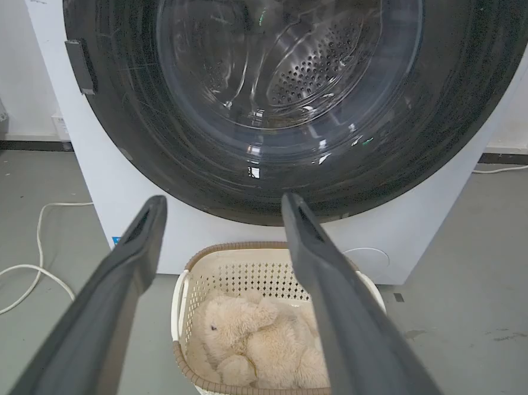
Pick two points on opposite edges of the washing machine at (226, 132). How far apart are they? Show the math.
Real size ≈ 58.9 cm
Edge pixels: (69, 132), (490, 132)
Size in pixels = 490 − 69 = 421 px
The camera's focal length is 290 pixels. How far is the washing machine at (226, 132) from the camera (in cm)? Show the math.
Depth = focal length × real size ÷ size in pixels = 290 × 58.9 ÷ 421 = 40.6 cm
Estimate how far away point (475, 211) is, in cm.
81.8
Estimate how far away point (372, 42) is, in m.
0.367
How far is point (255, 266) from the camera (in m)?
0.549
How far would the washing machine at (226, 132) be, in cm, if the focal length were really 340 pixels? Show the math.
Depth = focal length × real size ÷ size in pixels = 340 × 58.9 ÷ 421 = 47.6 cm
